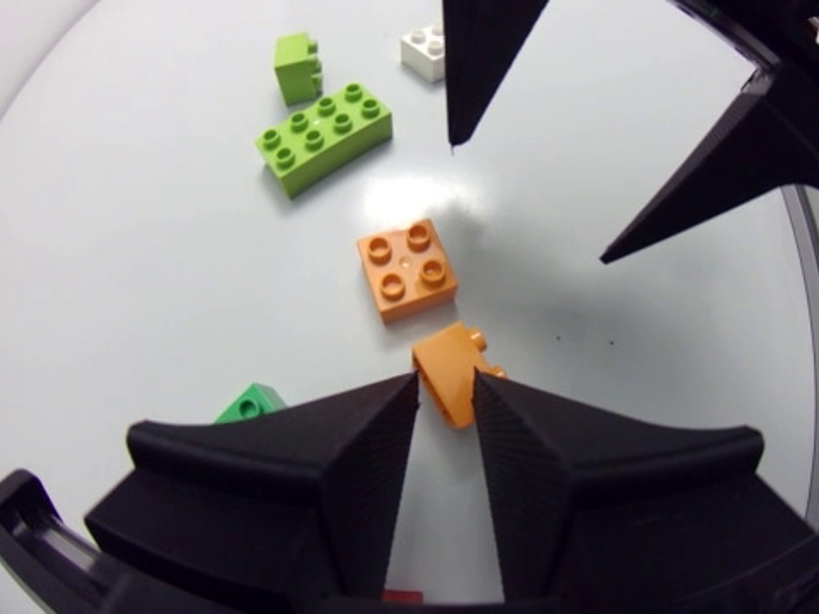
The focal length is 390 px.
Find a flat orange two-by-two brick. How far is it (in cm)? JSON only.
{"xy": [406, 270], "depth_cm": 14.7}
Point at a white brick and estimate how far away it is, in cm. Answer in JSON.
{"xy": [424, 50], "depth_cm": 19.6}
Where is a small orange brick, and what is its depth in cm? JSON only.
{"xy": [453, 369], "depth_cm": 13.0}
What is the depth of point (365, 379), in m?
0.150
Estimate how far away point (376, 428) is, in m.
0.079
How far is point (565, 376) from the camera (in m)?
0.155
